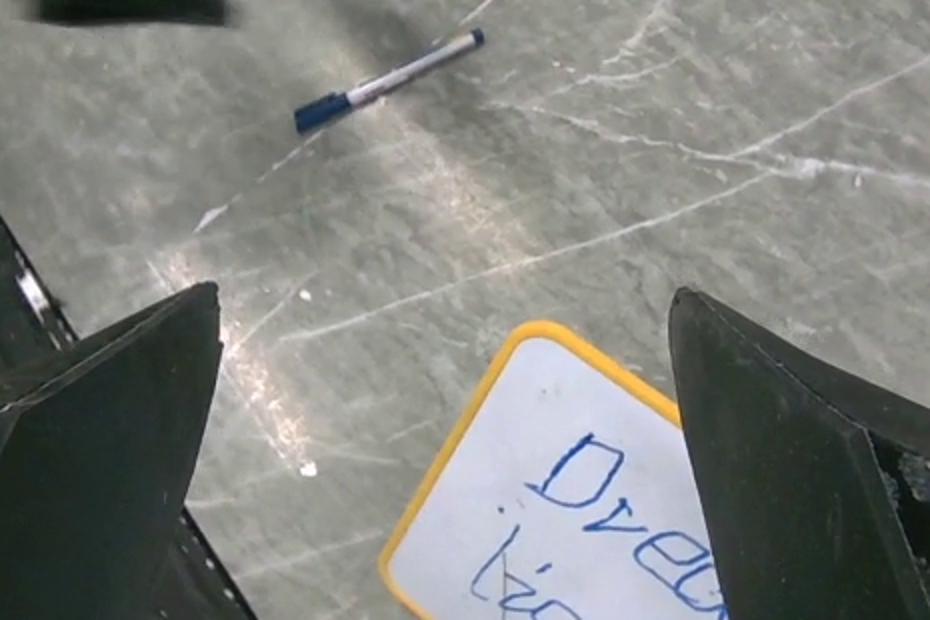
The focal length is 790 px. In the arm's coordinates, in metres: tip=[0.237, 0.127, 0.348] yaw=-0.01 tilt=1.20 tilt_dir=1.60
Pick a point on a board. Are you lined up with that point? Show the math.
Board: at (547, 547)
Where the gripper would land if lowered straight down: (509, 395)
Error right in the image ≈ 0.014 m
Error up in the image ≈ -0.065 m
Image right, in the arm's axes = (cos(yaw), sin(yaw)) = (cos(-0.01), sin(-0.01)) = (1.000, -0.010)
Image up, in the arm's axes = (-sin(yaw), cos(yaw)) = (0.010, 1.000)
Move = error right × image right + error up × image up = 0.014 × (1.000, -0.010) + (-0.065) × (0.010, 1.000) = (0.013, -0.065) m
Target = tip + move = (0.237, 0.127) + (0.013, -0.065) = (0.250, 0.062) m
Distance to move = √(0.013² + (-0.065)²) = 0.066 m
Lined up (within 0.02 m)? 0.066 ≥ 0.02, so no
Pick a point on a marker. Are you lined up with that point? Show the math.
Marker: at (339, 103)
Where the gripper would land if lowered straight down: (509, 395)
Error right in the image ≈ -0.122 m
Error up in the image ≈ 0.207 m
Image right, in the arm's axes = (cos(yaw), sin(yaw)) = (cos(-0.01), sin(-0.01)) = (1.000, -0.010)
Image up, in the arm's axes = (-sin(yaw), cos(yaw)) = (0.010, 1.000)
Move = error right × image right + error up × image up = -0.122 × (1.000, -0.010) + 0.207 × (0.010, 1.000) = (-0.120, 0.208) m
Target = tip + move = (0.237, 0.127) + (-0.120, 0.208) = (0.117, 0.335) m
Distance to move = √((-0.120)² + 0.208²) = 0.240 m
Lined up (within 0.02 m)? 0.240 ≥ 0.02, so no
